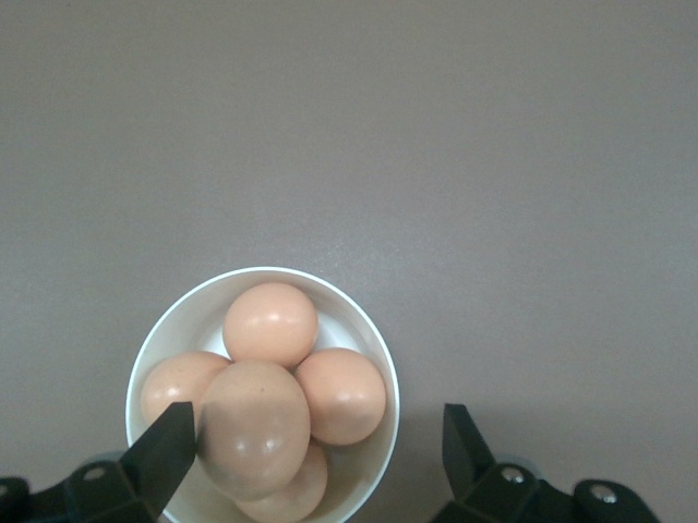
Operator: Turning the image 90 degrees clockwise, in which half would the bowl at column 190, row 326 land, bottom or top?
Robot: top
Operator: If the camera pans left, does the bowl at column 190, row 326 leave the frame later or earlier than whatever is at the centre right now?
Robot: later
